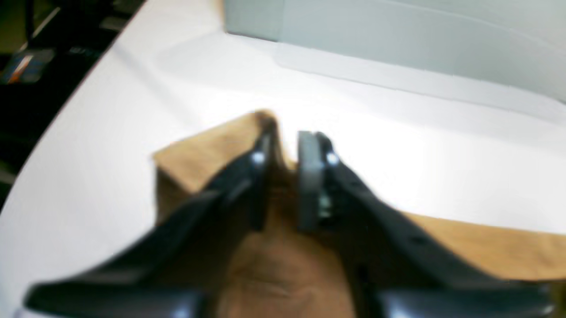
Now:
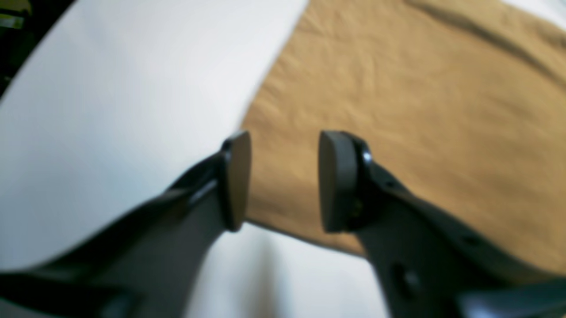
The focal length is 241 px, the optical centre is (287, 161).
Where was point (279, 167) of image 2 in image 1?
out of view
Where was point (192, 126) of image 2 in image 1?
out of view
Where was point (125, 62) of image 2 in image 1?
out of view
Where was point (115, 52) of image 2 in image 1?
out of view
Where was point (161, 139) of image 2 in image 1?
out of view
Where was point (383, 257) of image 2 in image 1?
on the gripper
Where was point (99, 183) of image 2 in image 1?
out of view
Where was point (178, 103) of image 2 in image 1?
out of view
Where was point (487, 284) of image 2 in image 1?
on the gripper
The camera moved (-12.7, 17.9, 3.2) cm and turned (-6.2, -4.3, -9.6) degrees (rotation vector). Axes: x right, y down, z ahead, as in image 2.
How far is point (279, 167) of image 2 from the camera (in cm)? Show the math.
In image 1: out of view, so can't triangulate
Depth by eye: about 20.5 cm
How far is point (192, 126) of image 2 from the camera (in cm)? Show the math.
In image 1: out of view, so can't triangulate
Depth by eye: about 20.8 cm
